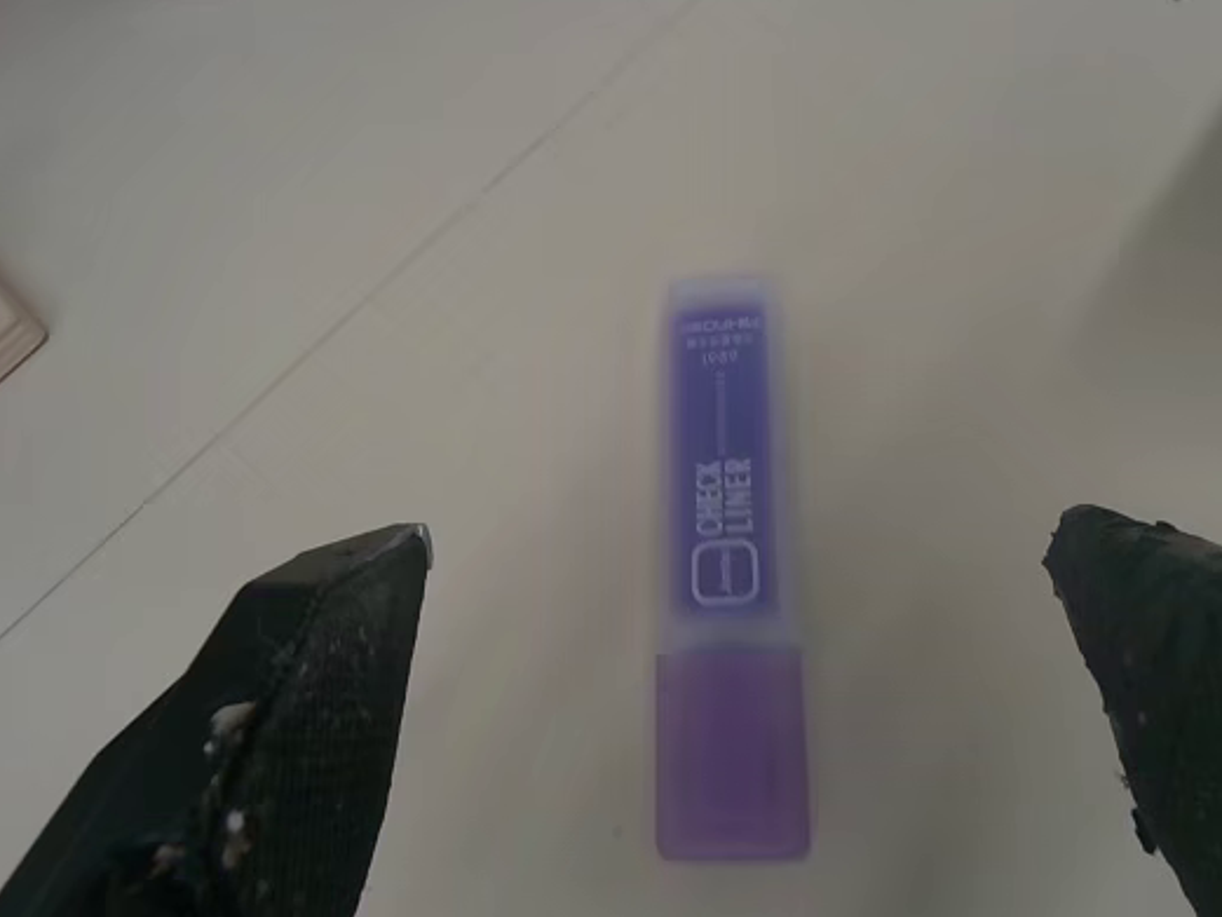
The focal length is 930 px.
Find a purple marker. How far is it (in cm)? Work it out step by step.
Pixel: (732, 772)
Opposite edges: (667, 569), (786, 569)
Size in pixels = 786 - 667 = 119 px
Actual size ≈ 2.2 cm
Depth = focal length × actual size / size in pixels = 930 × 2.2 / 119 = 17.2 cm
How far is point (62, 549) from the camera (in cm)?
23.1
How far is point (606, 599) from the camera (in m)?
0.19
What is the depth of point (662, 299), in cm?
21.8
